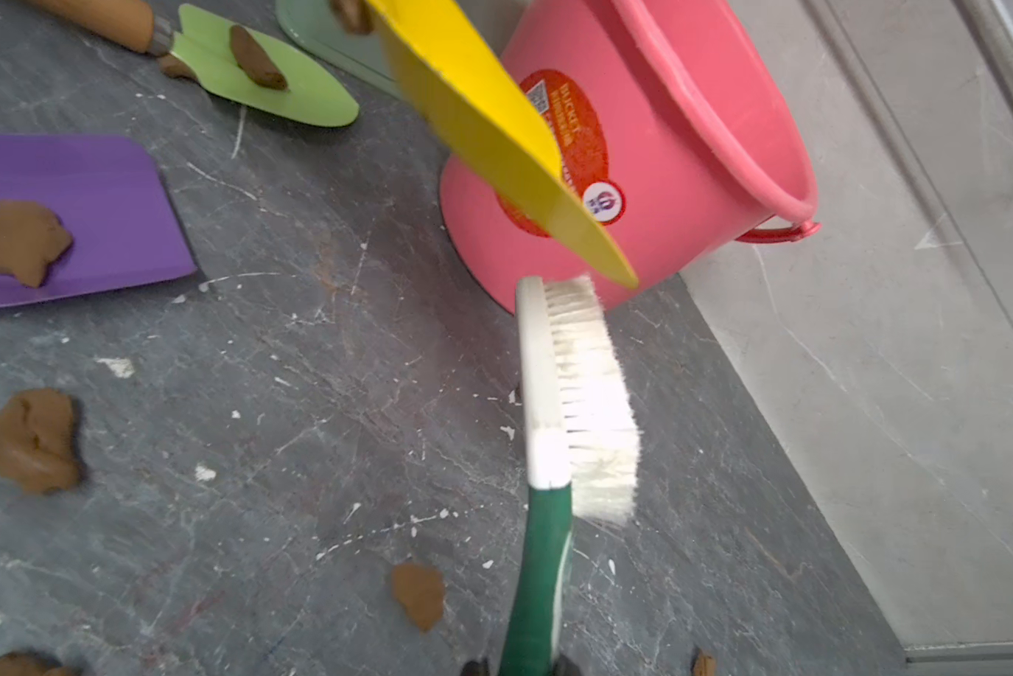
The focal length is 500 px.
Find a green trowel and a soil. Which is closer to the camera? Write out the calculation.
Green trowel: at (312, 96), depth ≈ 30.9 cm
Soil: at (29, 440), depth ≈ 16.8 cm
Comparison: 16.8 < 30.9
Closer: soil
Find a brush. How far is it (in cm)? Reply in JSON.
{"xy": [544, 448], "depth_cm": 11.0}
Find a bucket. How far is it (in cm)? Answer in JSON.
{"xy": [689, 111], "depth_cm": 20.9}
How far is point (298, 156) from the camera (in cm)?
29.4
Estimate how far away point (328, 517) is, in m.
0.231
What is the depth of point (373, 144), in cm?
33.7
